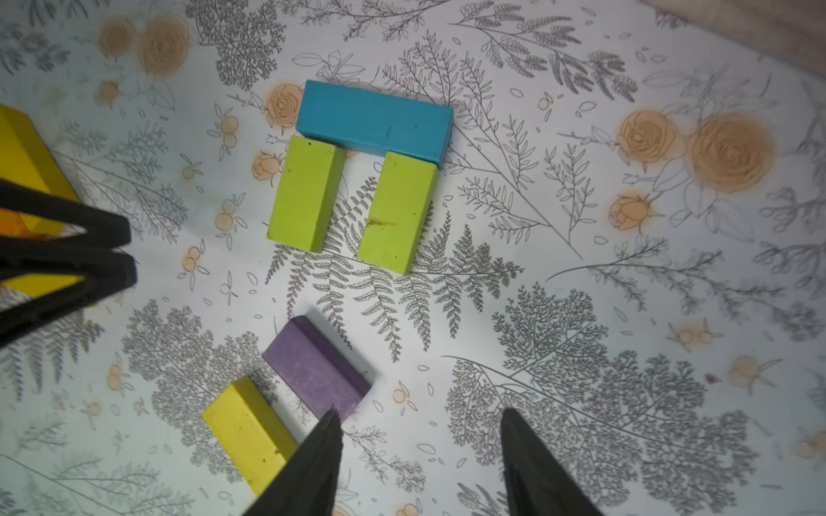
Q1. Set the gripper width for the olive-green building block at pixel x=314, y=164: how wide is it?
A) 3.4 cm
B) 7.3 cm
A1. A) 3.4 cm

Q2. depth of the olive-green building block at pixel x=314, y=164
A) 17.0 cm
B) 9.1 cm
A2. A) 17.0 cm

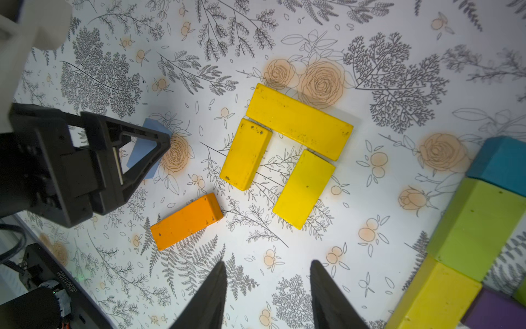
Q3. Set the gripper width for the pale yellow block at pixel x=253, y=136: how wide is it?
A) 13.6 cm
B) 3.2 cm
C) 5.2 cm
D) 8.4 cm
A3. B) 3.2 cm

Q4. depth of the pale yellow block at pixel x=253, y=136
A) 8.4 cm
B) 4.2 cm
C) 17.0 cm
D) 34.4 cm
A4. C) 17.0 cm

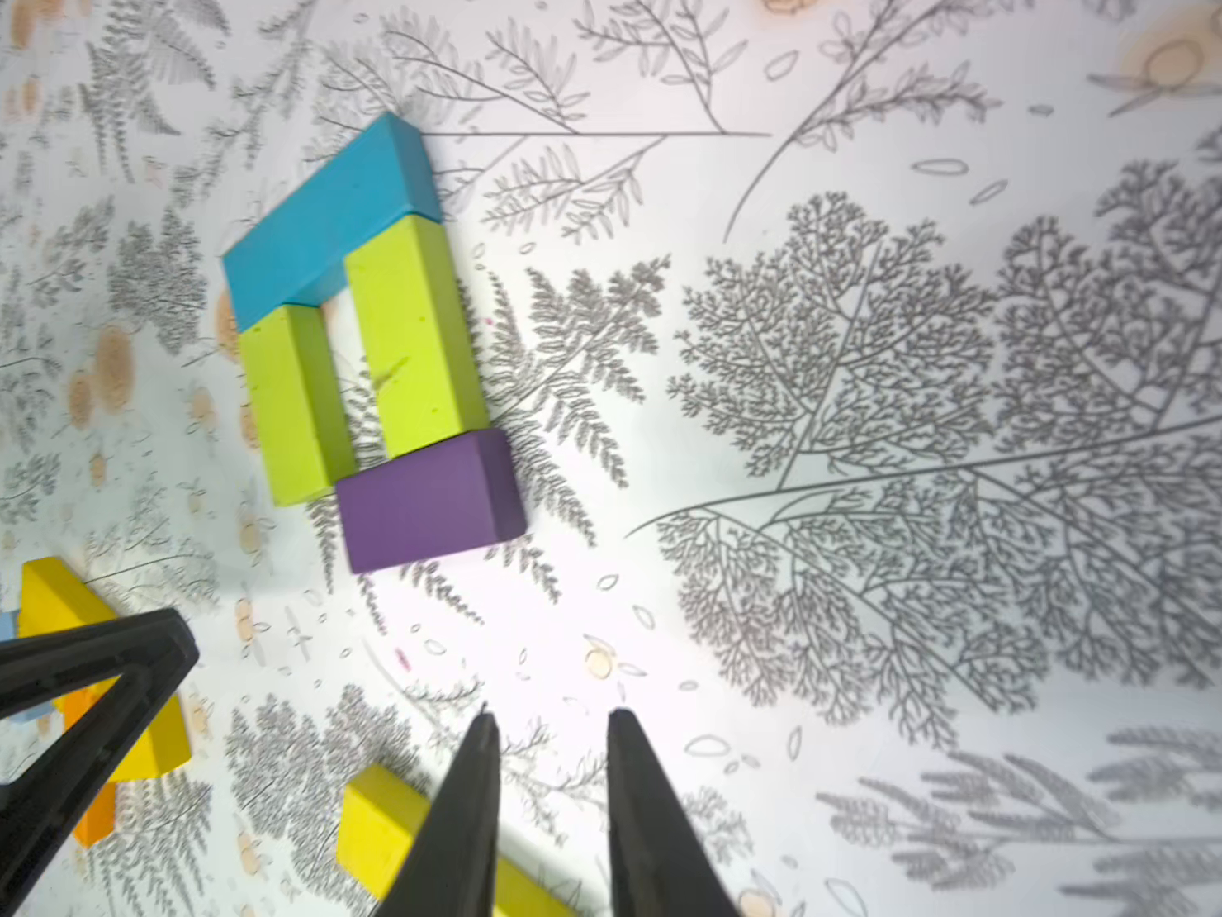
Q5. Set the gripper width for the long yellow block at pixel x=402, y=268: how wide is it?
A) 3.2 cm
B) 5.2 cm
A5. A) 3.2 cm

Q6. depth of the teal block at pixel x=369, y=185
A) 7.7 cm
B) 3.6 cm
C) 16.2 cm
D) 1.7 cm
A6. C) 16.2 cm

